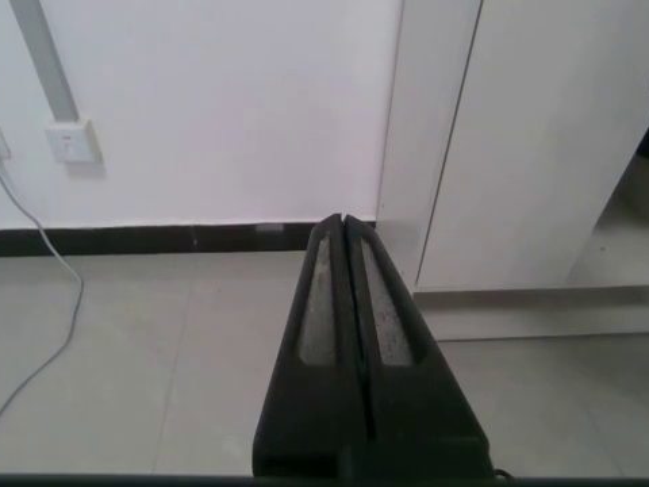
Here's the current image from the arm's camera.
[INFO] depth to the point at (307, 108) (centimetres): 72
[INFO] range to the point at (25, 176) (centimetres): 73
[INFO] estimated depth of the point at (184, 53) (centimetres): 65
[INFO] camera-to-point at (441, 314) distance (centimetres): 76
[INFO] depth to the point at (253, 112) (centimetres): 71
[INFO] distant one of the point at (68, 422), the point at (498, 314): point at (498, 314)
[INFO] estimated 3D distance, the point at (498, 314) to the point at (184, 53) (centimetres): 65
